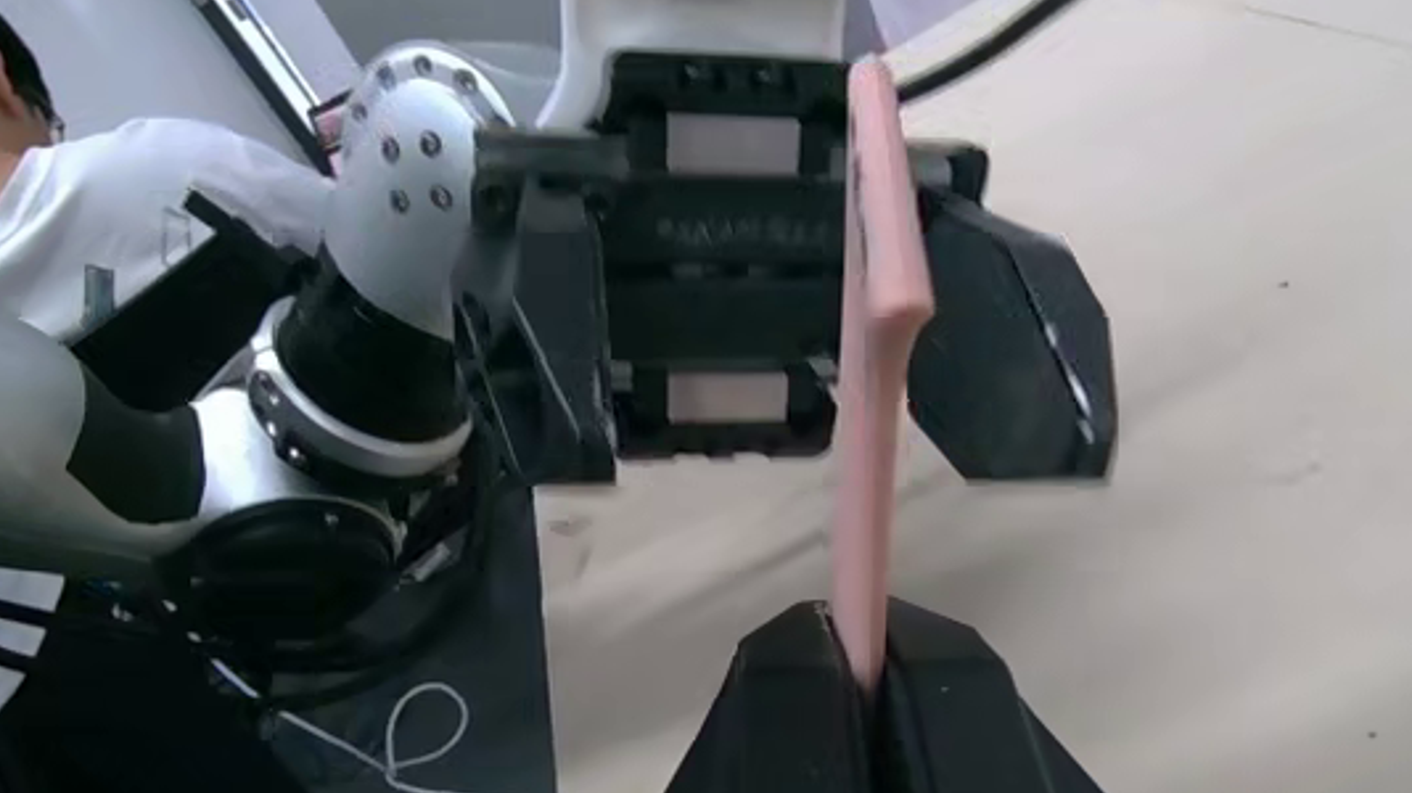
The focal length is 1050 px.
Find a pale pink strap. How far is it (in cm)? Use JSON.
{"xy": [887, 278], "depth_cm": 6.7}
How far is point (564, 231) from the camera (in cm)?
14.0
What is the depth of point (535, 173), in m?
0.156
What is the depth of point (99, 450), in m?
0.290
